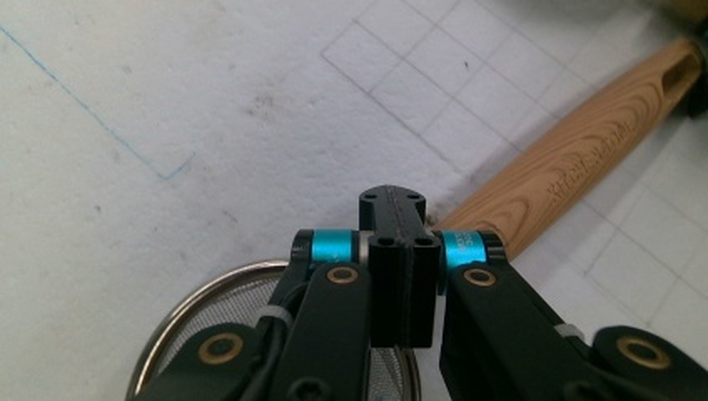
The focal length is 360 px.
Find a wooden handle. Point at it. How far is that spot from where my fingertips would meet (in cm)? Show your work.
Where the fingertips would meet: pixel (384, 224), depth ≈ 11.4 cm
Wooden handle: pixel (570, 167), depth ≈ 10.9 cm
Forward = object depth − fingertip depth = 10.9 − 11.4 = -0.5 cm
Right of the fingertips ≈ 5.6 cm
Down from the fingertips ≈ -1.7 cm
Total distance = √(forward² + right² + down²) = √((-0.5)² + 5.6² + (-1.7)²) = 5.9 cm
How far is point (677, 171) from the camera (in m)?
0.127
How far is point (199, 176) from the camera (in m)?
0.123
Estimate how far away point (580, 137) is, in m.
0.112
